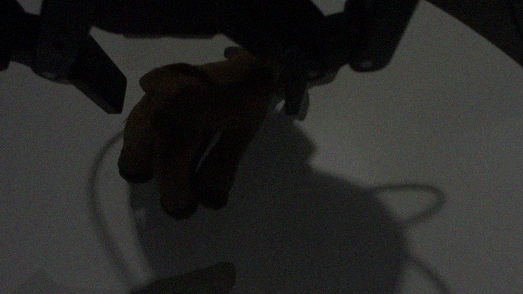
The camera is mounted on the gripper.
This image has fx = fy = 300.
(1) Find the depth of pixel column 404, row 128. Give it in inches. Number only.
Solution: 10.7
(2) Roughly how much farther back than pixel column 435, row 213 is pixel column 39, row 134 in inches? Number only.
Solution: 2.3
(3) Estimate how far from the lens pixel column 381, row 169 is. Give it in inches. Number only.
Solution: 10.4
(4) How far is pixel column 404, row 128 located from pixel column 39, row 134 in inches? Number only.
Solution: 14.1
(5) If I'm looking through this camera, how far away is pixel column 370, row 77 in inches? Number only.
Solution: 11.3
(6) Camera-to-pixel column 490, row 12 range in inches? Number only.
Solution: 11.5
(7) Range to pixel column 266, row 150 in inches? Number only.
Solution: 11.0
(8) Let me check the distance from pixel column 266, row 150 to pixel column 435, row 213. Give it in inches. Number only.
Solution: 6.0
